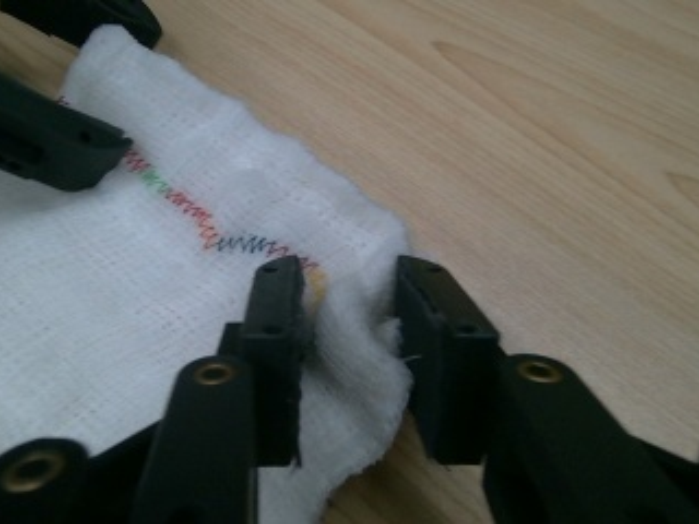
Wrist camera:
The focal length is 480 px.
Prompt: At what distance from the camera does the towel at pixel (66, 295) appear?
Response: Approximately 9.2 centimeters.

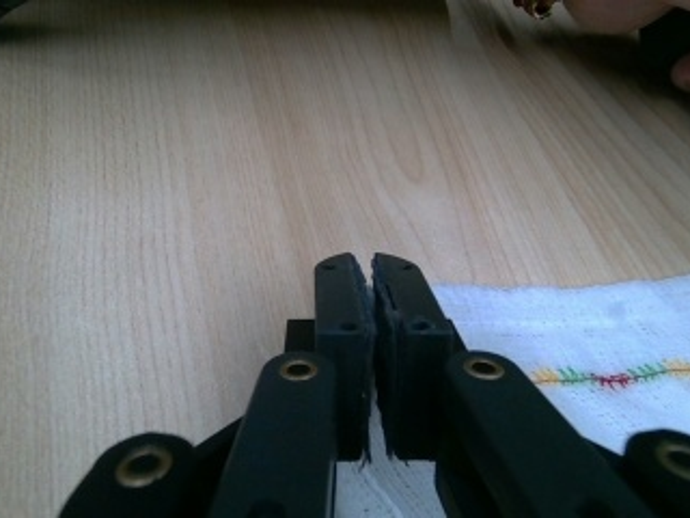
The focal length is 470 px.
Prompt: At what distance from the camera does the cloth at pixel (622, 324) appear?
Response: Approximately 13.4 centimeters.

